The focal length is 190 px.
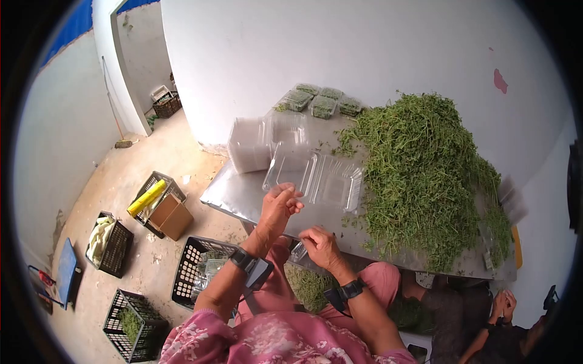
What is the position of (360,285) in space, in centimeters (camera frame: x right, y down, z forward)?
(14.1, 22.2, 36.5)

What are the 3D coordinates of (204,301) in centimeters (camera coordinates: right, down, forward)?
(-17.9, 21.7, 27.3)

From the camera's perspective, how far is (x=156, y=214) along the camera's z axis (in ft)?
3.532

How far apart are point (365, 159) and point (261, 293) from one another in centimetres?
58.6

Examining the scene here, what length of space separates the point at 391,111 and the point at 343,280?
1.800 feet

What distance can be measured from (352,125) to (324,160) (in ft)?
1.422

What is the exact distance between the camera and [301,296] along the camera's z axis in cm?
104.4

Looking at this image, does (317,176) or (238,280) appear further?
(317,176)

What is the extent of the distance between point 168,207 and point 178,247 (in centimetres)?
34.4

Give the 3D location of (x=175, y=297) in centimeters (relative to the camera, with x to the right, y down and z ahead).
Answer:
(-72.7, 65.0, 77.7)

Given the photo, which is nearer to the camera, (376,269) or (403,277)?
(376,269)

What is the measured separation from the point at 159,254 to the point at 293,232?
136.4 cm

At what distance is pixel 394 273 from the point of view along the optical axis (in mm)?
399

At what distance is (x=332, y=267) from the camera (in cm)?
39.1

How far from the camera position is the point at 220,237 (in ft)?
4.243

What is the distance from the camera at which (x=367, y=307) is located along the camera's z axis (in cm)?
33.1

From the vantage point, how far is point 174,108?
2.259m

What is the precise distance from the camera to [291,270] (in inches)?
45.35

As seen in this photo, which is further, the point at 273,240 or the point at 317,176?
the point at 317,176

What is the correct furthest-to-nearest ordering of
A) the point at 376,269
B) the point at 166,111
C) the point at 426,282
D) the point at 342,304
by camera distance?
the point at 166,111
the point at 426,282
the point at 376,269
the point at 342,304

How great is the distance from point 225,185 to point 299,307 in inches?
17.31

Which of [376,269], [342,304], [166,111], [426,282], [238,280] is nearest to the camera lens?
[238,280]

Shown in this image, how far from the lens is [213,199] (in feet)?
1.784
